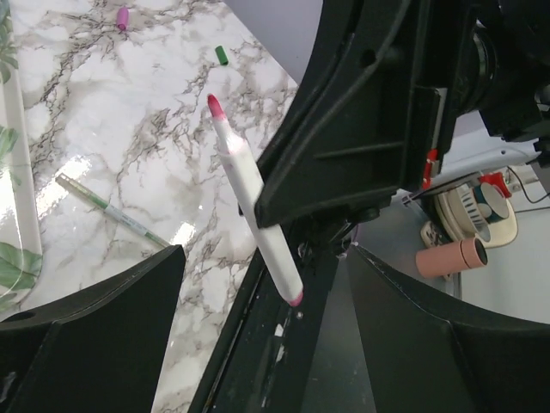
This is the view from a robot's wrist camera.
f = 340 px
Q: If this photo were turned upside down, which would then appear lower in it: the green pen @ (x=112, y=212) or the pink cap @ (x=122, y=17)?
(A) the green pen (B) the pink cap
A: B
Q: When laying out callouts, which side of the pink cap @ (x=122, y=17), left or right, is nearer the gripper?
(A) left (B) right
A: B
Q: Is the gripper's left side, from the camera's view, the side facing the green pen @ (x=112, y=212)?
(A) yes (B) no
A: A
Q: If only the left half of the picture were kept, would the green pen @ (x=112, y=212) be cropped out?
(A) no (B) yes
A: A
